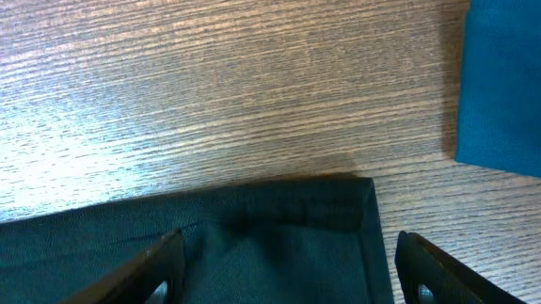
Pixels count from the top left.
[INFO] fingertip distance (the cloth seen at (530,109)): 0.104 m
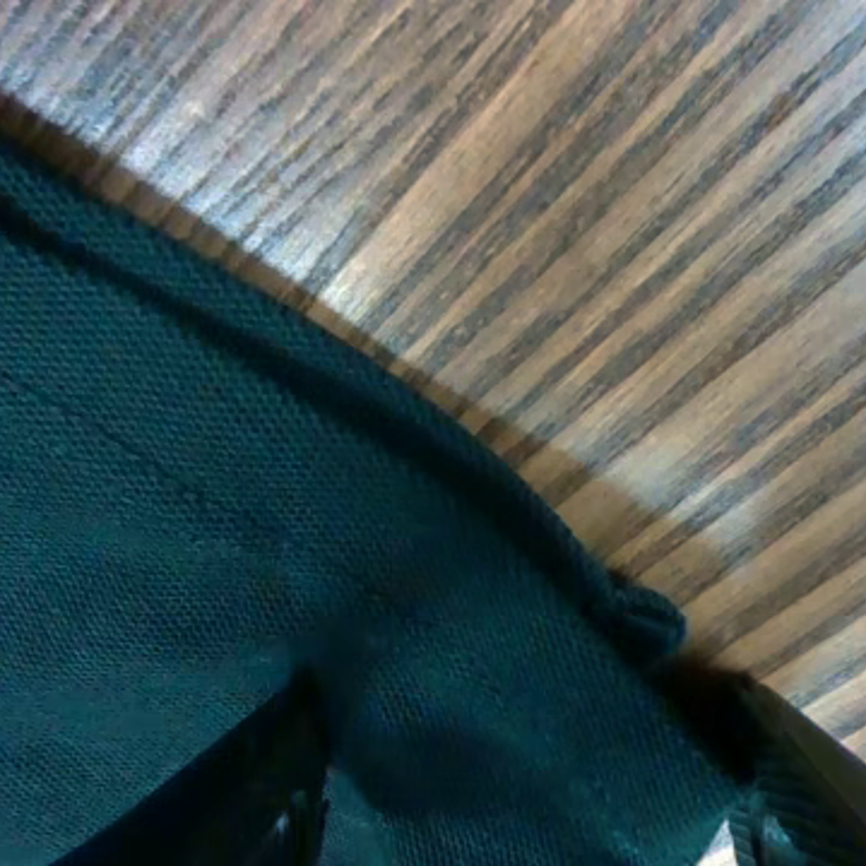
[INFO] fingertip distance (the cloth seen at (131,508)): 0.052 m
